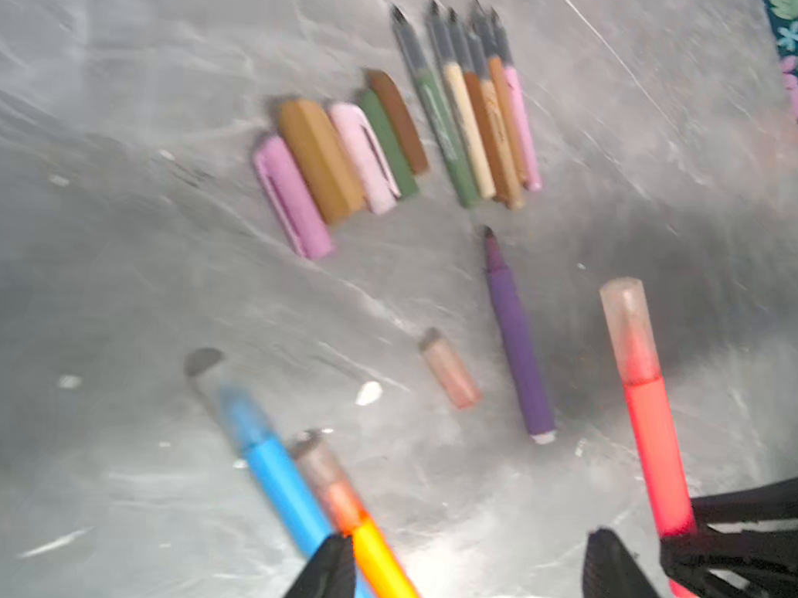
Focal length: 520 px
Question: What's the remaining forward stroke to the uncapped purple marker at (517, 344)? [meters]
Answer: ~0.192 m

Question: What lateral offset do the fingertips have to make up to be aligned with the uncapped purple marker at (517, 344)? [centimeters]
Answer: right 2.9 cm

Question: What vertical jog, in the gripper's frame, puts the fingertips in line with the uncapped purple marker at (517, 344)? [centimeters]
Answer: down 8.7 cm

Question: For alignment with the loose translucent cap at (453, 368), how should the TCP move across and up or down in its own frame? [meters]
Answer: left 0.009 m and down 0.081 m

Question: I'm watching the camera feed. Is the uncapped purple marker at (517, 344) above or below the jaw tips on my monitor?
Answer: above

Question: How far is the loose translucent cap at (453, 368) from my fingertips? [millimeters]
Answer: ~181 mm

